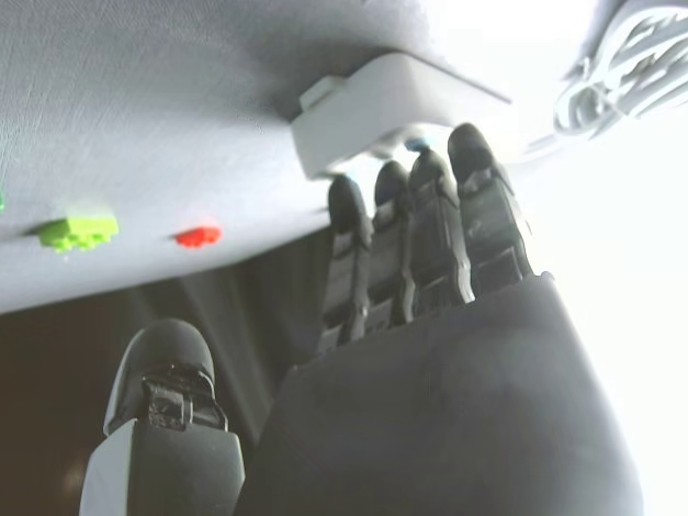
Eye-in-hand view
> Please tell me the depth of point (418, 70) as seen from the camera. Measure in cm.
15.2 cm.
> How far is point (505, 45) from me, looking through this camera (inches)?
Depth: 6.6 in.
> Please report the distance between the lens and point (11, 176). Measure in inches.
Estimated at 6.3 in.
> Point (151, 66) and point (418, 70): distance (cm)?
Roughly 9.9 cm in a straight line.
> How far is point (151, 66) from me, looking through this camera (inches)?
I'd estimate 4.6 in.
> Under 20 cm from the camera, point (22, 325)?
No
